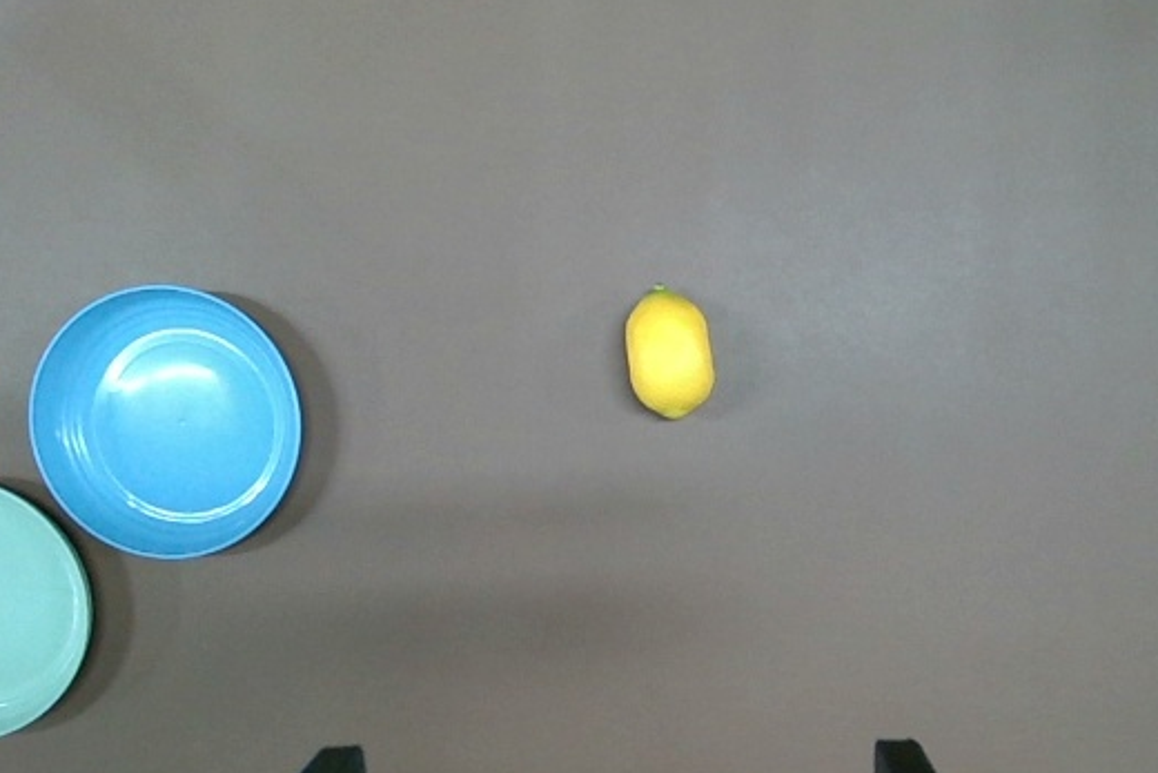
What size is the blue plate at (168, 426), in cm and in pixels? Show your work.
Actual size ~ 19.9 cm
Edge pixels: (165, 286), (165, 558)
Apparent size = 558 - 286 = 272 px
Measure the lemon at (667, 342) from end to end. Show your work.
Actual size ~ 9.1 cm
Edge pixels: (660, 285), (678, 417)
Apparent size = sqrt((678 - 660)**2 + (417 - 285)**2) = 133 px
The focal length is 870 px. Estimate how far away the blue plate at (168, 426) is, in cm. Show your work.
Depth = focal length * actual size / apparent size = 870 * 19.9 / 272 = 63.7 cm
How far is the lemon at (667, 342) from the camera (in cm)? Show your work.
Depth = focal length * actual size / apparent size = 870 * 9.1 / 133 = 59.5 cm
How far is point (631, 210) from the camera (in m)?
0.626
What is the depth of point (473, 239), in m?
0.630
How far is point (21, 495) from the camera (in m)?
0.653
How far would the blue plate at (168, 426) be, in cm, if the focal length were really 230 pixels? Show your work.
Depth = focal length * actual size / apparent size = 230 * 19.9 / 272 = 16.8 cm
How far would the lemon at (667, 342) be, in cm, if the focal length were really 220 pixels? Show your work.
Depth = focal length * actual size / apparent size = 220 * 9.1 / 133 = 15.1 cm
